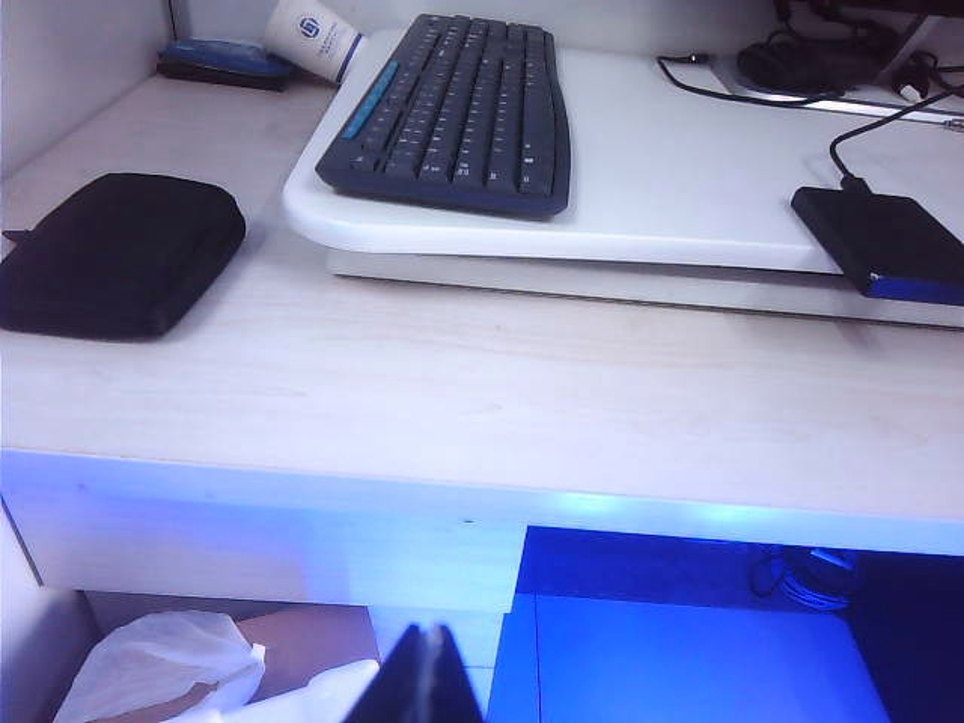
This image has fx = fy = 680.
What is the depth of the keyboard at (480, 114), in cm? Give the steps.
Physical size ≈ 14.4 cm
Edges: (362, 99), (566, 126)
Size in the image = √((566 - 362)² + (126 - 99)²) = 206 px
Distance from the camera = focal length · physical size / size in the image = 680 · 14.4 / 206 = 47.5 cm
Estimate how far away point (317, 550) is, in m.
0.548
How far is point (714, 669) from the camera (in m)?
1.041
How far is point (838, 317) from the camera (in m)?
0.450
